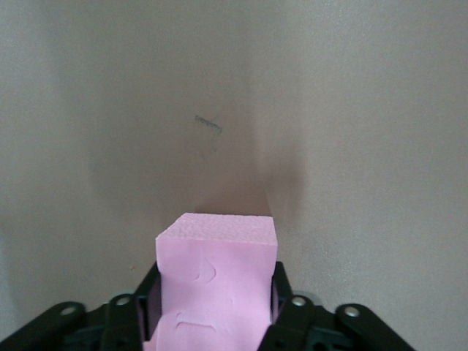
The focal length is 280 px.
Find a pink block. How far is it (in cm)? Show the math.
Pixel: (216, 259)
Endpoints: (161, 282), (270, 282)
Apparent span = 270 - 161 = 109 px
Physical span ≈ 5.3 cm
Distance = focal length × physical span / apparent span = 280 × 5.3 / 109 = 13.6 cm
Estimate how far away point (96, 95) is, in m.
0.197
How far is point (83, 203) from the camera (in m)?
0.210
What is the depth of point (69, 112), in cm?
20.2
